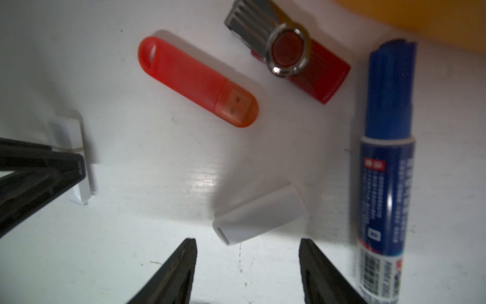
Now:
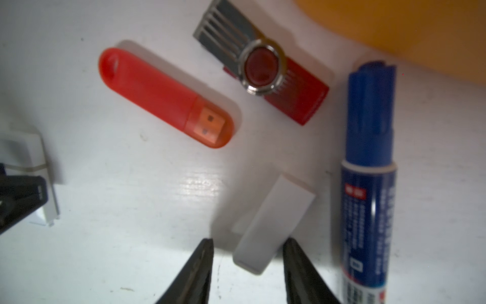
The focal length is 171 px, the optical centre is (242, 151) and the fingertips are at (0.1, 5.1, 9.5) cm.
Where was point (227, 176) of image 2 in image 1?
[252, 155]
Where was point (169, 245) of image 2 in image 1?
[196, 221]
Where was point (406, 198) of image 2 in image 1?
[423, 174]
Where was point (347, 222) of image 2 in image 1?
[366, 195]
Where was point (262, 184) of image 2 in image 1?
[284, 162]
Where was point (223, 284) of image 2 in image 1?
[244, 258]
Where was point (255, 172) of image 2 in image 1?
[277, 150]
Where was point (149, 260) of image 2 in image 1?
[177, 235]
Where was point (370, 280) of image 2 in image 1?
[388, 248]
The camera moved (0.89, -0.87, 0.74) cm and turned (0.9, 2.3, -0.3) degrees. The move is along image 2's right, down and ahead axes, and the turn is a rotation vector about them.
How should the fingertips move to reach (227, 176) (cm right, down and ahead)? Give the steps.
Same point in image 1: (252, 155)
Lens distortion: small
Without the rotation = (252, 155) rotated by (-0.9, -2.3, 0.3) degrees = (245, 158)
Shift in x = 245 − 227 = 18 px
Pixels from centre = 245 − 242 = 3 px
Depth = (focal length × move right − pixels from centre × move ahead) ÷ shift = (171 × 0.89 − 3 × 0.74) ÷ 18 = (152.19 − 2.22) ÷ 18 = 149.97 ÷ 18 = 8.3 cm
Right of the camera = (x − centre x) × depth ÷ focal length = (227 − 242) × 8.3 ÷ 171 = -0.7 cm
Down from the camera = (y − centre y) × depth ÷ focal length = (176 − 151) × 8.3 ÷ 171 = 1.2 cm
From the fingertips = (right, down, depth) − fingertips = (-0.7, 1.2, 8.3) − (0.1, 5.1, 9.5) = (-0.8, -3.9, -1.2) cm
Between the fingers? no
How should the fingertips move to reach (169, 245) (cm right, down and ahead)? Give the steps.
Same point in image 1: (196, 221)
Lens distortion: small
Without the rotation = (196, 221) rotated by (-0.9, -2.3, 0.3) degrees = (188, 225)
Shift in y = 225 − 245 = -20 px
Pixels from centre = 225 − 151 = 74 px
Depth = (focal length × move down − pixels from centre × move ahead) ÷ shift = (171 × (-0.87) − 74 × 0.74) ÷ (-20) = (-148.77 − 54.76) ÷ (-20) = -203.53 ÷ (-20) = 10.2 cm
Right of the camera ≈ -4.3 cm
Down from the camera ≈ 5.3 cm
From the fingertips = (right, down, depth) − fingertips = (-4.3, 5.3, 10.2) − (0.1, 5.1, 9.5) = (-4.4, 0.2, 0.7) cm
Between the fingers? maybe
